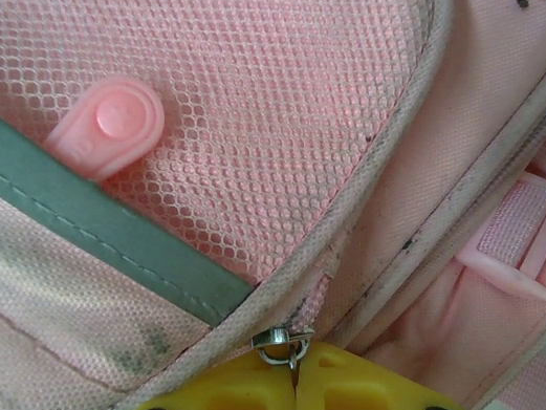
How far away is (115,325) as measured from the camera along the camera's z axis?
7.9cm

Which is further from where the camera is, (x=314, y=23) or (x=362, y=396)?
(x=314, y=23)

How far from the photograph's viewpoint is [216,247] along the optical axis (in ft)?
0.28

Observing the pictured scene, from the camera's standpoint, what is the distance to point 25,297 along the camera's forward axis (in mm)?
80

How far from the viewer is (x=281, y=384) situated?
70 mm

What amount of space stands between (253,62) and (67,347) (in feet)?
0.23

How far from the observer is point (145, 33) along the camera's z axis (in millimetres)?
92

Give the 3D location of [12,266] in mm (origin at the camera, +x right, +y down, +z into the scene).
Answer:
(-49, 12, 79)

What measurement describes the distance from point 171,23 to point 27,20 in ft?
0.10

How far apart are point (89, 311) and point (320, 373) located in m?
0.04

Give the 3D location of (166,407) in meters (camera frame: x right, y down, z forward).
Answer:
(-0.017, 0.031, 0.064)

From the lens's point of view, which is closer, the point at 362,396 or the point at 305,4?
the point at 362,396

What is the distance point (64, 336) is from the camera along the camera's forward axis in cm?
7.9

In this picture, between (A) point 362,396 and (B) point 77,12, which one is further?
(B) point 77,12

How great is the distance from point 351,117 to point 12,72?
0.07 m

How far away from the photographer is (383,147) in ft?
0.29

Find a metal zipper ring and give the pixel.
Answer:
[284,340]

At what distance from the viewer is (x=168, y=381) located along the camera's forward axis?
7.3 cm
